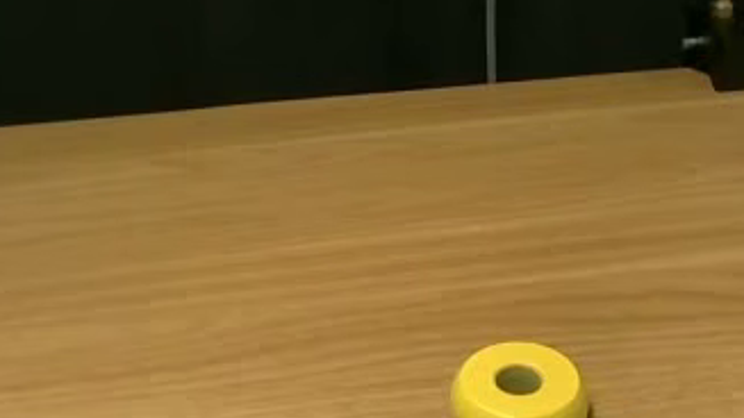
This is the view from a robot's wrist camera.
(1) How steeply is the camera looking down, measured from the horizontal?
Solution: 29 deg
